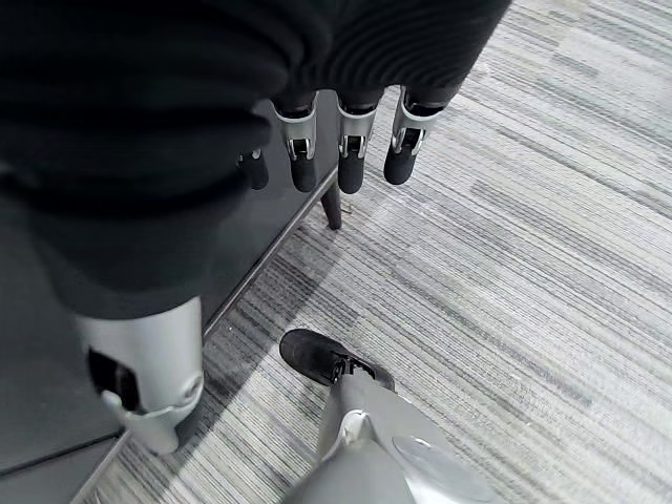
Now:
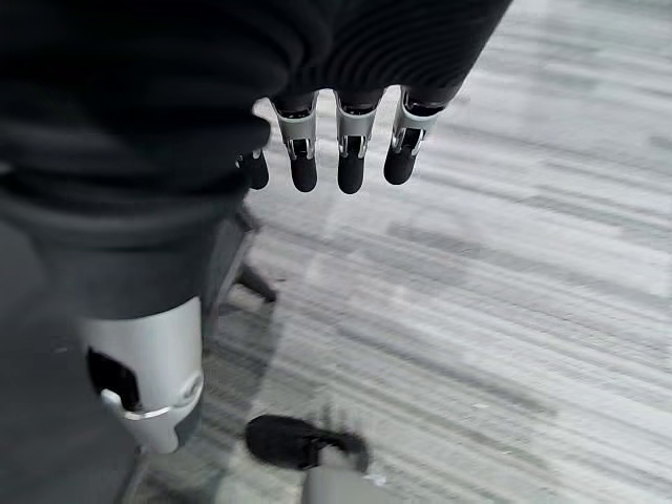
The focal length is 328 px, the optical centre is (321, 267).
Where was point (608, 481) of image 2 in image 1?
[620, 478]
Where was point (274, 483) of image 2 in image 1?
[299, 388]
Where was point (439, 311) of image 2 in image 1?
[499, 279]
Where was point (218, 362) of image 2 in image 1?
[270, 272]
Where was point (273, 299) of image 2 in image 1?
[337, 228]
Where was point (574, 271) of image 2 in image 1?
[654, 276]
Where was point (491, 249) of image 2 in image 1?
[573, 232]
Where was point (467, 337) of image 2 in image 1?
[521, 311]
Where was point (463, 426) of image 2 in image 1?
[492, 390]
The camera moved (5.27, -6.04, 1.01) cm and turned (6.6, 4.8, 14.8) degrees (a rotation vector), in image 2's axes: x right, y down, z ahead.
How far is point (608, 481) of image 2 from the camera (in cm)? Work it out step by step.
Same point in image 1: (620, 478)
Lens distortion: small
With the camera's turn undone = (620, 478) rotated by (-6.6, -4.8, -14.8) degrees = (638, 434)
Parallax in y = 434 - 481 = -47 px
Pixels from centre = 434 - 267 = 167 px
Depth = (focal length × move down - pixels from centre × move ahead) / parallax = (328 × (-6.04) - 167 × 1.01) / (-47) = (-1981.12 - 168.67) / (-47) = -2149.79 / (-47) = 45.7 cm
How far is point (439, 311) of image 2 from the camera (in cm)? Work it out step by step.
Same point in image 1: (499, 279)
Lens distortion: small
With the camera's turn undone = (499, 279) rotated by (-6.6, -4.8, -14.8) degrees = (468, 275)
Parallax in y = 275 - 311 = -36 px
Pixels from centre = 275 - 267 = 8 px
Depth = (focal length × move down - pixels from centre × move ahead) / parallax = (328 × (-6.04) - 8 × 1.01) / (-36) = (-1981.12 - 8.08) / (-36) = -1989.2 / (-36) = 55.3 cm
